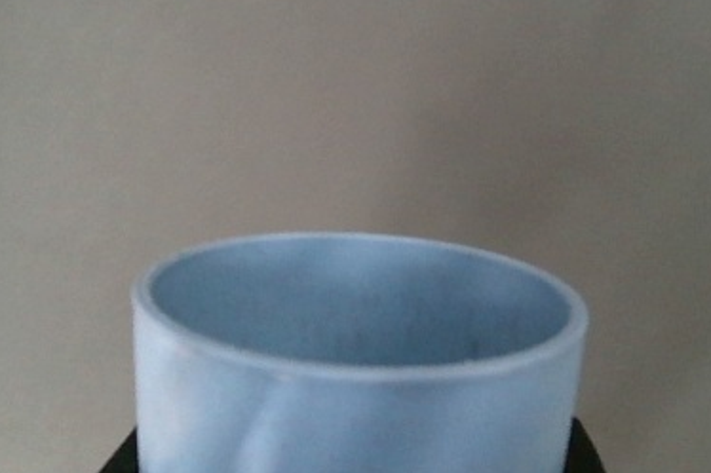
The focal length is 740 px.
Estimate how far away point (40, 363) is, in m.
0.661
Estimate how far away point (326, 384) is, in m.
0.099
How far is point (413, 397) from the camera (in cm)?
10.1
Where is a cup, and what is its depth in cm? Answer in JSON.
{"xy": [356, 396], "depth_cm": 9.9}
